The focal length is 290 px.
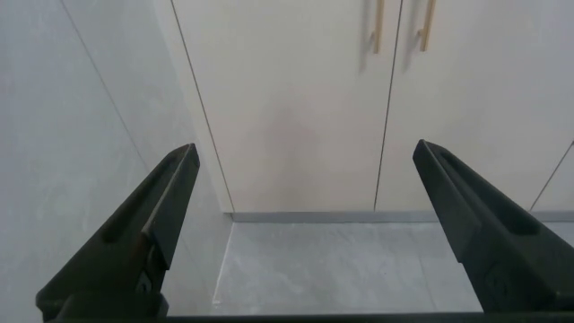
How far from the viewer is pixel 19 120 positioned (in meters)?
0.282

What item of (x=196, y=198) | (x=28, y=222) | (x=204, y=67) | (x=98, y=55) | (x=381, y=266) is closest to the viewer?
(x=28, y=222)

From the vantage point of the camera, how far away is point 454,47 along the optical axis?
535mm

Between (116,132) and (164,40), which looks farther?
(164,40)

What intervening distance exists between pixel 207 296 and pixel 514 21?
884mm

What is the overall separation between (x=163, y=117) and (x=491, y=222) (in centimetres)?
56.5

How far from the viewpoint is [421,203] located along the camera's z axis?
79.6 centimetres

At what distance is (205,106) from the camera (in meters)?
0.642

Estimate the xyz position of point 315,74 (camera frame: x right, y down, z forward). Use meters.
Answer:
(0.058, -0.186, 0.586)

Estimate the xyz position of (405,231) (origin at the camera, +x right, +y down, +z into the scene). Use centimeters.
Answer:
(36.7, 20.0, 88.3)

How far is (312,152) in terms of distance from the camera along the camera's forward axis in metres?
0.707

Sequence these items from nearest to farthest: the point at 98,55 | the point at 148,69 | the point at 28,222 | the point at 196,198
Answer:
the point at 28,222 < the point at 98,55 < the point at 148,69 < the point at 196,198

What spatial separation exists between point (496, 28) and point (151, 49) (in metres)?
0.625

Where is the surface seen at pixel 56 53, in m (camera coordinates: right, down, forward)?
(-0.266, -0.131, 0.325)

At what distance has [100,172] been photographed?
0.388 metres

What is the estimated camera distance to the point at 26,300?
289 millimetres

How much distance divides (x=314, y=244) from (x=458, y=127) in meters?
0.504

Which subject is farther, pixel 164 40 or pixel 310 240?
pixel 310 240

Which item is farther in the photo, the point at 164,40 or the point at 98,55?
the point at 164,40

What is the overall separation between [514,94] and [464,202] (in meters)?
0.670

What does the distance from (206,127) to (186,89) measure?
10.1 cm

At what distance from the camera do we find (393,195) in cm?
78.4

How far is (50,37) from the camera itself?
1.048 ft
